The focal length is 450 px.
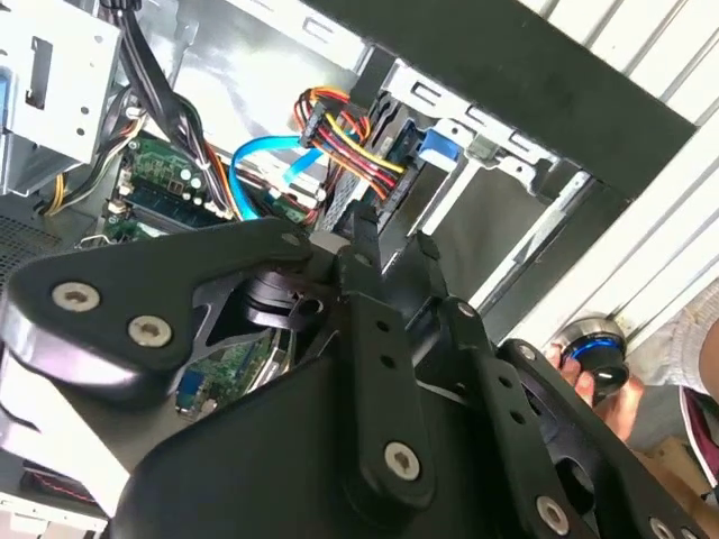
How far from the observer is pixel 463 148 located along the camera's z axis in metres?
0.202

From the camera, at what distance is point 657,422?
6.309 feet

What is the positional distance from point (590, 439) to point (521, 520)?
4.0cm

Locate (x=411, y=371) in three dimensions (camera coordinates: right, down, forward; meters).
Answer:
(0.010, 0.019, 0.082)

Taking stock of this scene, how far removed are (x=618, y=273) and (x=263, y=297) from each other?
432 mm

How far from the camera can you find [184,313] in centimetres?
7.4

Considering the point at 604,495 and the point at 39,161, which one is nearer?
the point at 604,495

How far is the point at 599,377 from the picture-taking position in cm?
44.5

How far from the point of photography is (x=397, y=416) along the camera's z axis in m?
0.070

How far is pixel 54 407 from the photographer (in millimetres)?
64

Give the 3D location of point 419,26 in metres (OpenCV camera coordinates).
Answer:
(0.022, -0.086, 0.159)

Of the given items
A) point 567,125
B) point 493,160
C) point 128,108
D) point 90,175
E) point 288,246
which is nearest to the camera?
point 288,246

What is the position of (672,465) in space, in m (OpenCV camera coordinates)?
(1.345, 0.846, 1.881)

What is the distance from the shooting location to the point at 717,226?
40.8 centimetres

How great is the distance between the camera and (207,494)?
0.177 ft

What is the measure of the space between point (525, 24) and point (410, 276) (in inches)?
4.02

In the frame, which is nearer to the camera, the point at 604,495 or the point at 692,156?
the point at 604,495

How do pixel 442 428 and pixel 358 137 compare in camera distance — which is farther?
pixel 358 137

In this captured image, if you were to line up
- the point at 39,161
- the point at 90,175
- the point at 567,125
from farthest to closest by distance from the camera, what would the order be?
the point at 90,175 > the point at 39,161 > the point at 567,125

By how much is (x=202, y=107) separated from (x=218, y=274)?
0.303 meters

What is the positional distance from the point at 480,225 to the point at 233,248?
24.2 cm

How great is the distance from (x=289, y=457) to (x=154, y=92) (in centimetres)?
21.5

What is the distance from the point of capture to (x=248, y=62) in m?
0.328
